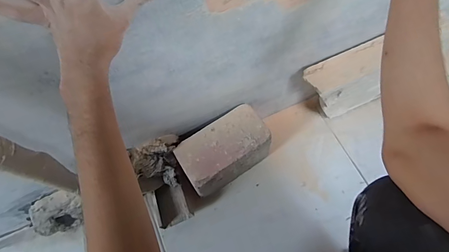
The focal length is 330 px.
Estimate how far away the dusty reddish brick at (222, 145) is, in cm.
74.7
